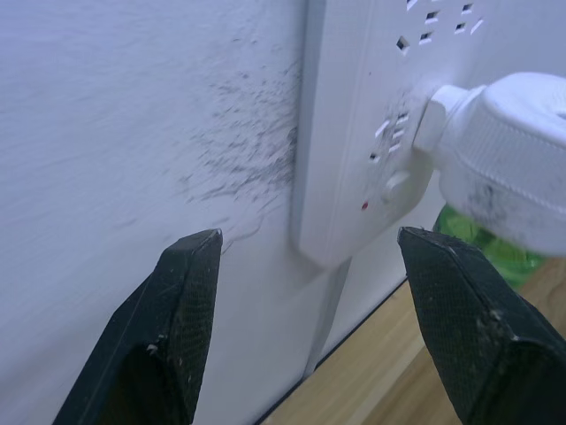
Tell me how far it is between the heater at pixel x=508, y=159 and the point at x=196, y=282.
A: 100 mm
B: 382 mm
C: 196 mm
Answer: A
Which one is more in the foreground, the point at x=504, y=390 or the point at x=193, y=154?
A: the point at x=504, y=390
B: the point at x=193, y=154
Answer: A
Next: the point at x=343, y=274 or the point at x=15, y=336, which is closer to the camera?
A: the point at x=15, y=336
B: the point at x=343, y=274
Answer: A
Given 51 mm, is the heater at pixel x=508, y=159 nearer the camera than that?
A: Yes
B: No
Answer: B
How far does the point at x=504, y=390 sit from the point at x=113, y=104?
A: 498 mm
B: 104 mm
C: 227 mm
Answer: B
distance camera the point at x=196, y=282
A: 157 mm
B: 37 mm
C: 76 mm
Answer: C
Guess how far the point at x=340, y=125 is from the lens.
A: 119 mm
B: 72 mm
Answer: A
